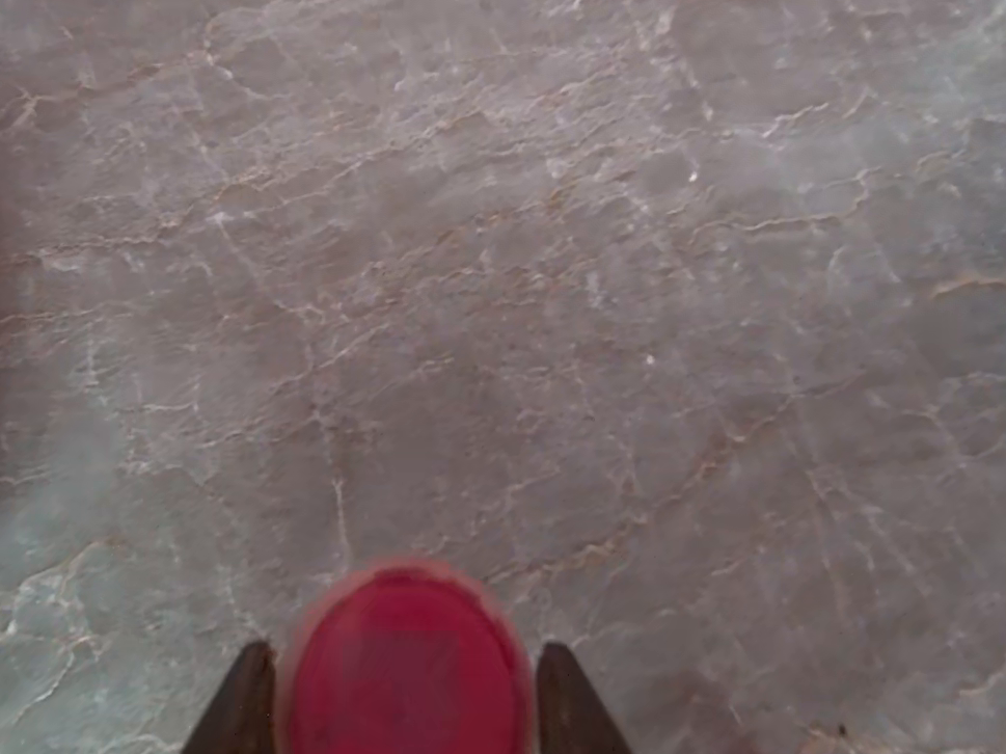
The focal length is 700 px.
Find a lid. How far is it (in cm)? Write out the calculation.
Position in the image: (408, 676)
Endpoints: (280, 717), (531, 717)
Size in pixels = 531 - 280 = 251 px
Real size ≈ 2.9 cm
Distance = focal length * real size / size in pixels = 700 * 2.9 / 251 = 8.1 cm
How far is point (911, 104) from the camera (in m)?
0.248
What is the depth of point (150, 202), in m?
0.198
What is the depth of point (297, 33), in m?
0.227
